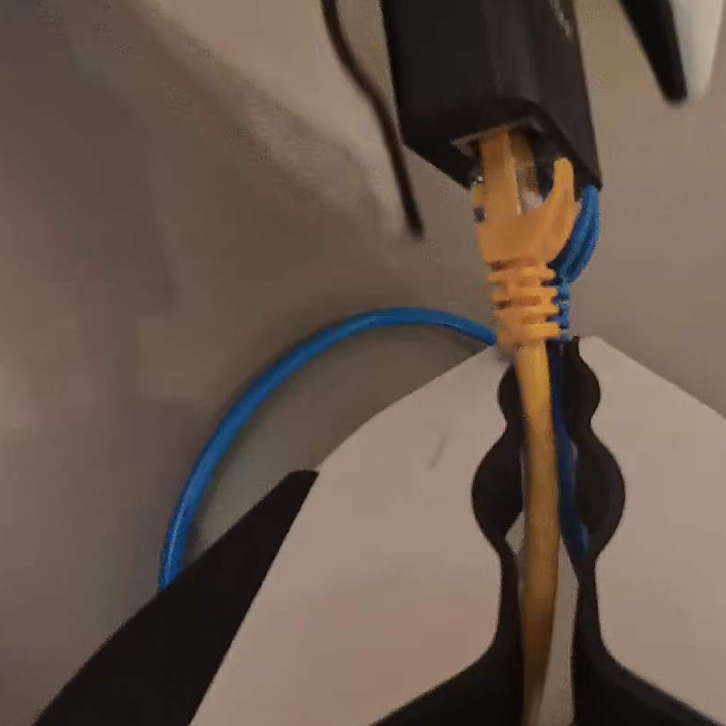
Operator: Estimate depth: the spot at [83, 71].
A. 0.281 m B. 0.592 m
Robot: A
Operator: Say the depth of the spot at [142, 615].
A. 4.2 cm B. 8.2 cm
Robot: B
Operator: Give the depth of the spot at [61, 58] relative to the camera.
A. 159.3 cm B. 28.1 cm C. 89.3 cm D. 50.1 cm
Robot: B
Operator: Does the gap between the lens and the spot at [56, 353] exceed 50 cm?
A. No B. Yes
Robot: A
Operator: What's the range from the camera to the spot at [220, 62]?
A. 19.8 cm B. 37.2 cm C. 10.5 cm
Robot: C
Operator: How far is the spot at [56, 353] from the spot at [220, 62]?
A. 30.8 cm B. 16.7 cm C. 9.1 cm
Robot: B
